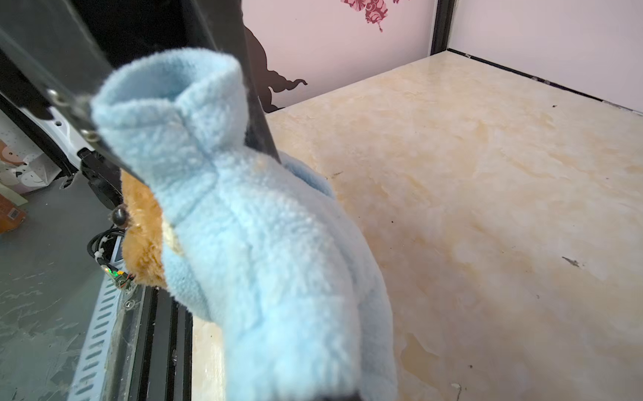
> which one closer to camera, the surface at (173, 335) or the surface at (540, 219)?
The surface at (173, 335).
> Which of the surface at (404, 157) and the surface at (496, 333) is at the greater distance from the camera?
The surface at (404, 157).
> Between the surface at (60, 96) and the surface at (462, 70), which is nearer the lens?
The surface at (60, 96).
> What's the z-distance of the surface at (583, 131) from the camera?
16.5 inches.
